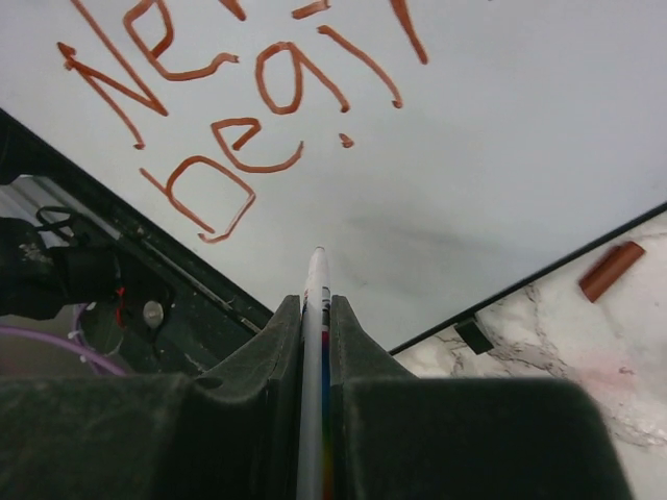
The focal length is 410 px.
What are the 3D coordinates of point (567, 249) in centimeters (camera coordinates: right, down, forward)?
(13.6, -0.2, 23.9)

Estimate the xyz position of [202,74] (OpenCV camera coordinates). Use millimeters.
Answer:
(-60, -80, 183)

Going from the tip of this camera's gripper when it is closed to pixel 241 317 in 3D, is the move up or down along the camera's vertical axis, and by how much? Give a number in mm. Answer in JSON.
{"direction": "down", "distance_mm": 42}

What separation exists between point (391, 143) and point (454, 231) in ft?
0.216

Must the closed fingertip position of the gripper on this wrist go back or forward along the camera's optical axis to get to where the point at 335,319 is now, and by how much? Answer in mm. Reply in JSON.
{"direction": "back", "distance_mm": 27}

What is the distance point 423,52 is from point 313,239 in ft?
0.365

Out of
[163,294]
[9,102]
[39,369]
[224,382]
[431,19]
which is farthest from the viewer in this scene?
[39,369]

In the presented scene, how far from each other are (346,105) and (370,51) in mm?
26

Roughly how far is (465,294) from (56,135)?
9.58 inches

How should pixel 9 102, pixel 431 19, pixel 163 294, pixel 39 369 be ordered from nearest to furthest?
pixel 431 19 → pixel 9 102 → pixel 163 294 → pixel 39 369

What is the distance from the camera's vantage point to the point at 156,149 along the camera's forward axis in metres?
0.203

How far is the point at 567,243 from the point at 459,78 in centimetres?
12.0

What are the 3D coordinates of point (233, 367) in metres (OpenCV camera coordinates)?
(-0.022, 0.024, 0.086)

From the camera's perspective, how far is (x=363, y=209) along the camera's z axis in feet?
0.736

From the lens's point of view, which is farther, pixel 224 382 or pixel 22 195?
pixel 22 195

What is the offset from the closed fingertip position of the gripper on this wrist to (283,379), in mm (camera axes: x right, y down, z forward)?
(-5, 6, -67)

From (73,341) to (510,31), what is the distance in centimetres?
55.3

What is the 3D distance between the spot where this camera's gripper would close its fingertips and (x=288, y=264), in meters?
0.100

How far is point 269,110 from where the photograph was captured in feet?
0.632

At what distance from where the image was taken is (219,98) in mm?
189

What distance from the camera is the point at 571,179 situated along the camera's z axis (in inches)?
8.36

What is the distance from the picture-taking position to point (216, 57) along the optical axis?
0.179 m

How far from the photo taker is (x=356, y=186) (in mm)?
216

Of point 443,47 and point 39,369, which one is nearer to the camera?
point 443,47

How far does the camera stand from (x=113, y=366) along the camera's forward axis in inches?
17.76

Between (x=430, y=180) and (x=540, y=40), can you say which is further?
(x=430, y=180)

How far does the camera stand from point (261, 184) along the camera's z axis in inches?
8.46
